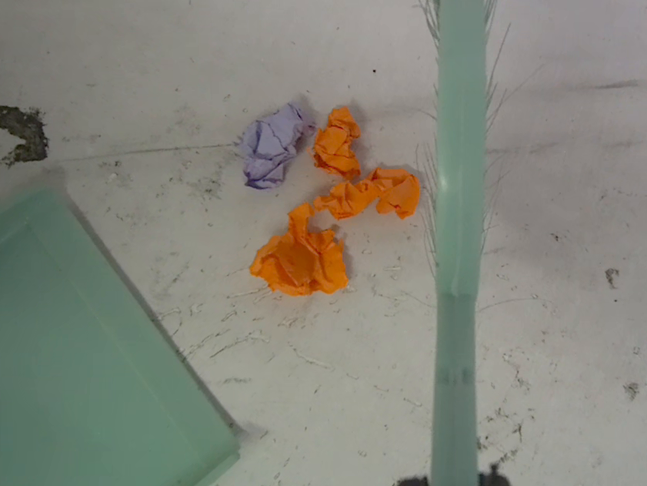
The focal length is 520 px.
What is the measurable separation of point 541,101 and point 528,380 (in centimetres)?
14.7

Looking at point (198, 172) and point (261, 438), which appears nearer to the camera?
point (261, 438)

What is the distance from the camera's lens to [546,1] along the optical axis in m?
0.289

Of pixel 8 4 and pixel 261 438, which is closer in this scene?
pixel 261 438

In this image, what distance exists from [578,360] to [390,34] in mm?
196

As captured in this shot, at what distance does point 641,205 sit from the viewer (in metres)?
0.264

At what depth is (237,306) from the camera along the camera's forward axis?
10.41 inches

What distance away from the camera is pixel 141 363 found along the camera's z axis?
10.29 inches

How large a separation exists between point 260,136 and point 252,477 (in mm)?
146

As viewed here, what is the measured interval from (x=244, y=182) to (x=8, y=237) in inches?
4.04

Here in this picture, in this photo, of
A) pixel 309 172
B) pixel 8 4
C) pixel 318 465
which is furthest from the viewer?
pixel 8 4

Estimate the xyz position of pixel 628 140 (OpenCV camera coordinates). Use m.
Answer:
(0.179, -0.056, 0.272)

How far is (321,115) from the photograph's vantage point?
11.04 inches

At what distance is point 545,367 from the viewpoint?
9.92 inches

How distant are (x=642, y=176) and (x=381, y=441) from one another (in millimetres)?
198

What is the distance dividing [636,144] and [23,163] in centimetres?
31.8

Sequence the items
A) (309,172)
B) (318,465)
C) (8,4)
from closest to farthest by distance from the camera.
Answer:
1. (318,465)
2. (309,172)
3. (8,4)

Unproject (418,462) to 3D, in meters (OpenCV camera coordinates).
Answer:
(0.047, 0.096, 0.248)

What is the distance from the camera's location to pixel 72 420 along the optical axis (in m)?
0.259

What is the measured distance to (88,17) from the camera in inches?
11.58

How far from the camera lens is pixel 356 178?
0.895ft

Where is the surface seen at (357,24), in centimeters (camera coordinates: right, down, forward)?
(2.1, -11.6, 29.0)

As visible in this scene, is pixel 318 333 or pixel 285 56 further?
pixel 285 56
